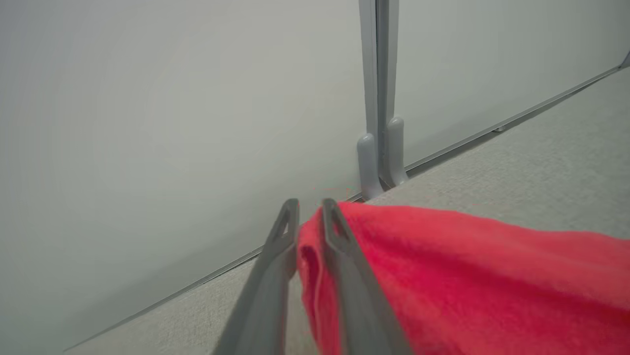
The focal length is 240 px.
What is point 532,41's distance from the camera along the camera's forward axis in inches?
19.63

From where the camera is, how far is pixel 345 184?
52.3 cm

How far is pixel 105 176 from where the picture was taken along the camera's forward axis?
0.303 metres

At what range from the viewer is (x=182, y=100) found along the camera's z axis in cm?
29.3

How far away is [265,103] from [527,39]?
0.566 meters

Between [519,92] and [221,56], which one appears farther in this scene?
[519,92]

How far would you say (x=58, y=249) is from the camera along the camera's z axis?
0.327m

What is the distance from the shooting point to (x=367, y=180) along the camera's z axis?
20.78 inches

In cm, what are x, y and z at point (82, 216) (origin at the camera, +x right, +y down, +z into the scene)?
(-31.2, 6.0, 31.8)

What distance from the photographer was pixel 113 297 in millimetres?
419

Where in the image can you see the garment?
(467,276)

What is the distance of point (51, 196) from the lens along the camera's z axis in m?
0.286

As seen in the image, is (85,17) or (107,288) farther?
(107,288)

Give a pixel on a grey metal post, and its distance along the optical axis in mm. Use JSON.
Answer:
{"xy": [373, 100], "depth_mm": 429}

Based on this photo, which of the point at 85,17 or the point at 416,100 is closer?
the point at 85,17

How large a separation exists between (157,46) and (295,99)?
0.577 feet

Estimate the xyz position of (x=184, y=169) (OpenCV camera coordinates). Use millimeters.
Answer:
(-184, -3, 346)

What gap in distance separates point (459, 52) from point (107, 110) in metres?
0.551

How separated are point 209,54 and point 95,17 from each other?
10.5cm
